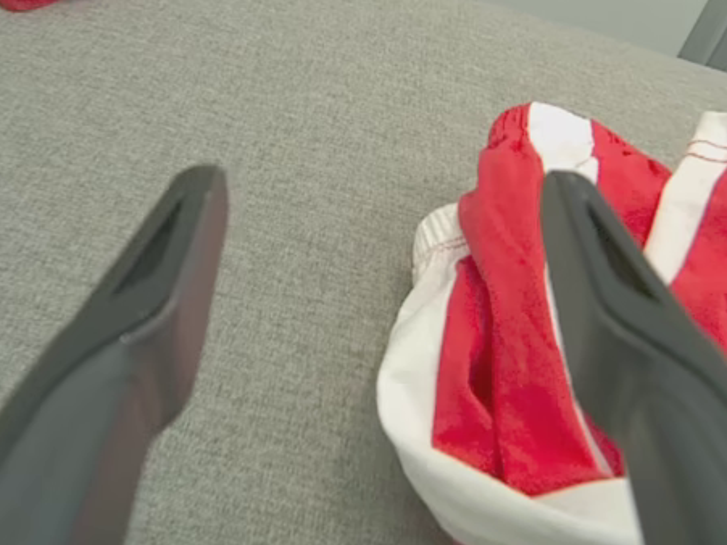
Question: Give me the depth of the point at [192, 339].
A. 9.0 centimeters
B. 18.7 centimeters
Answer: A

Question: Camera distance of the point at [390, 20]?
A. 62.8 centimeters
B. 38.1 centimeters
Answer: B

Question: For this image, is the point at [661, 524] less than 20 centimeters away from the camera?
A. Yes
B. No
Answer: A

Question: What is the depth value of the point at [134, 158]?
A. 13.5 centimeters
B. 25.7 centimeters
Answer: B

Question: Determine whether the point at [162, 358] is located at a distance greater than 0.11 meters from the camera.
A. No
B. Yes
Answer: A

